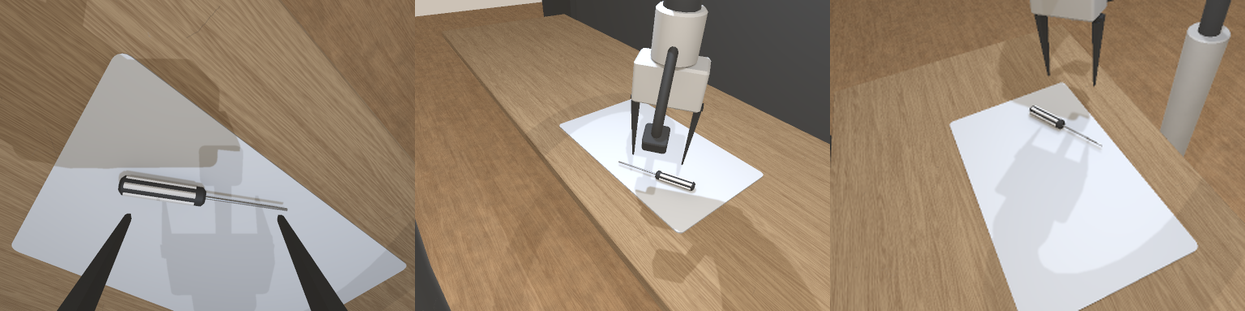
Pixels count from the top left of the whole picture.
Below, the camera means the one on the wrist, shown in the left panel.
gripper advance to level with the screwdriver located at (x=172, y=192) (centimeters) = 6.3
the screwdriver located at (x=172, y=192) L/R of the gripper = left
